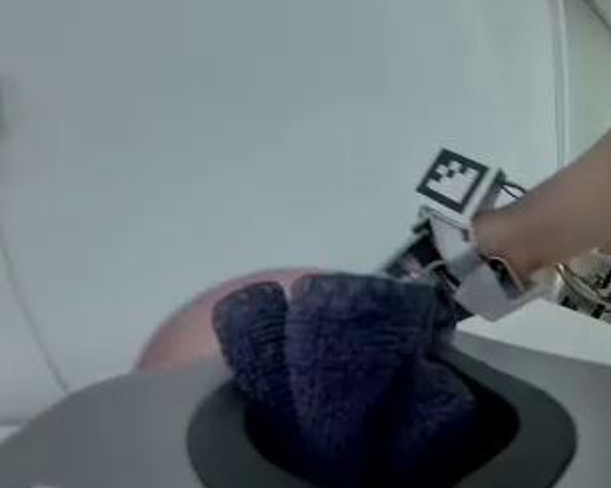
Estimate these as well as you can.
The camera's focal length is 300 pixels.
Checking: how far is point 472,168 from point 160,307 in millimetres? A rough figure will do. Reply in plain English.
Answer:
The distance from point 472,168 to point 160,307 is 519 mm.
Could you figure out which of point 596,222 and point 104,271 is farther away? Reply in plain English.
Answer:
Measured from the camera, the farther of point 596,222 and point 104,271 is point 104,271.
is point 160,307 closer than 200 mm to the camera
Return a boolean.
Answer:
False
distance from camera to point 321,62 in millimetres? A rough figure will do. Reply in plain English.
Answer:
Looking through the camera, point 321,62 is about 501 mm away.
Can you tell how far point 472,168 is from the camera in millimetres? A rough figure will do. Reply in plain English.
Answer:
Point 472,168 is at a depth of 229 mm.
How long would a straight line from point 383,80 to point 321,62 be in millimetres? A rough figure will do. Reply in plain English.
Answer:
Between point 383,80 and point 321,62, the distance is 156 mm.
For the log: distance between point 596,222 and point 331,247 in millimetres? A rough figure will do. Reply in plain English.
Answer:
The Euclidean distance from point 596,222 to point 331,247 measures 483 mm.
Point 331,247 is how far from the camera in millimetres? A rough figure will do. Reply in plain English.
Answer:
Point 331,247 appears at a camera distance of 624 mm.
